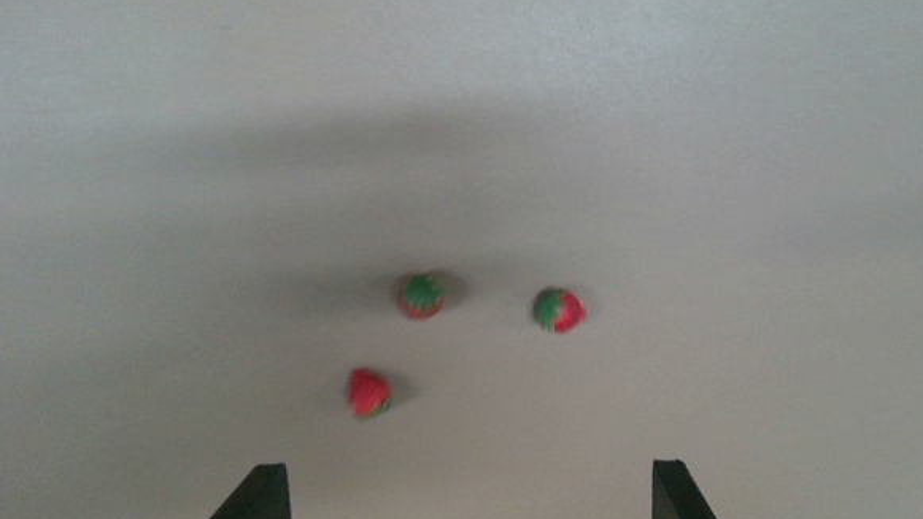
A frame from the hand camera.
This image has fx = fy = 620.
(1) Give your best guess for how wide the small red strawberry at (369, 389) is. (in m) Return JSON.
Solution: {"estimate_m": 0.030}
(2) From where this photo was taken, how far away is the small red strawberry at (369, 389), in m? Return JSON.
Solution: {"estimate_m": 0.448}
